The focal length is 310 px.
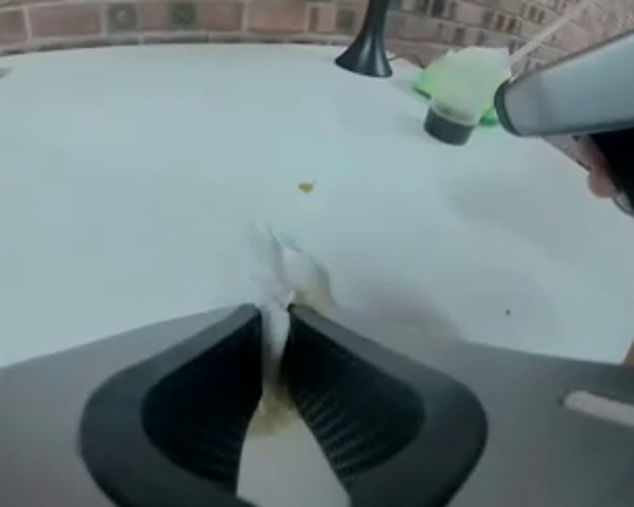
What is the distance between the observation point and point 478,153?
1.013 feet

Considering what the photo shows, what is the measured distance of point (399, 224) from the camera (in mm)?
214

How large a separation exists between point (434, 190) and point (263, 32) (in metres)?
0.43

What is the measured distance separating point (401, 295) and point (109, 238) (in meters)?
0.16

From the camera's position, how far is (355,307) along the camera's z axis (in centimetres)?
16.7

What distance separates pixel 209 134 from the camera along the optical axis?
9.41 inches

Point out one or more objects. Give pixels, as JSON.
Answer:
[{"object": "tissue", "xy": [276, 276]}]

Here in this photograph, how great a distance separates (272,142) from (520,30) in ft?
3.36

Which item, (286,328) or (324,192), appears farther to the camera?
(324,192)

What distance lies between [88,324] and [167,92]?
25.5cm

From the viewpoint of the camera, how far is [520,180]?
0.944 ft

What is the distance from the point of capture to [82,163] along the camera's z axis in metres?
0.18

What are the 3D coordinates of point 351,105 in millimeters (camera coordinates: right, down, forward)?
(43, -165, 331)

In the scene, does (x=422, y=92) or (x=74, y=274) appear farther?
(x=422, y=92)

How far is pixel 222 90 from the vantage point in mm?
299

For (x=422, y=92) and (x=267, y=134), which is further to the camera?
(x=422, y=92)

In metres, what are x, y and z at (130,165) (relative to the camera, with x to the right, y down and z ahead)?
(-0.134, -0.057, 0.196)

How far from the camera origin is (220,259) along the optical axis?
0.17m
